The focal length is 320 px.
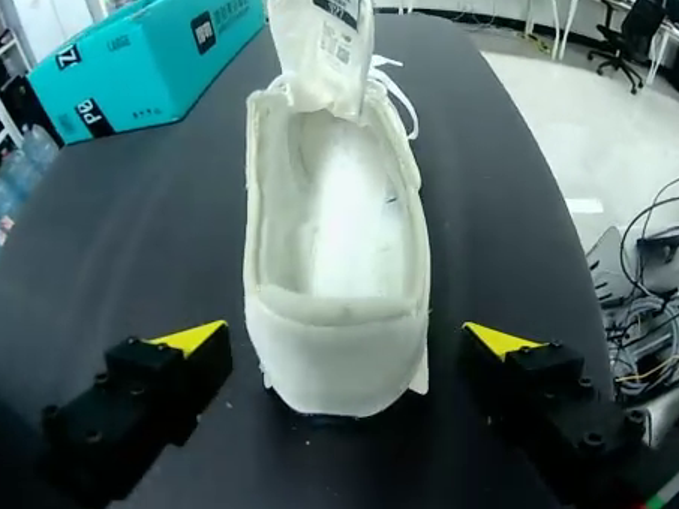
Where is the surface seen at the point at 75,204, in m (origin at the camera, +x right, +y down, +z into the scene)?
(-0.322, -0.048, 0.281)

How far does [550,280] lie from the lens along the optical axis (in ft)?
0.614

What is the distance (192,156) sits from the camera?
0.293m

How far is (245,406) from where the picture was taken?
0.549 feet

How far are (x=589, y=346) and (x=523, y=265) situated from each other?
0.260 ft

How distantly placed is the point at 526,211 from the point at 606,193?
4.860 feet

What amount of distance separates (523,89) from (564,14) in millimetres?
1536

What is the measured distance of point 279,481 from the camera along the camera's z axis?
0.143 metres

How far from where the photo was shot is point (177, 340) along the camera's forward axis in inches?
3.45

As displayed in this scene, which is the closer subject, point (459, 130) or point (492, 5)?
point (459, 130)

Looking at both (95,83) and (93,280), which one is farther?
(95,83)

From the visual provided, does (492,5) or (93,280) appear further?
(492,5)

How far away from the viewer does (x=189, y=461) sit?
5.82 inches

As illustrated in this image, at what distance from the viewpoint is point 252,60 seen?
0.415 m

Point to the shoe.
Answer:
[338,225]

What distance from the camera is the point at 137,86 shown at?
28.5cm

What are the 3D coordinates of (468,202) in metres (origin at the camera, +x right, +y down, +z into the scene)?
(0.100, -0.038, 0.228)

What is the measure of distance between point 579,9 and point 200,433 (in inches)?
153.25
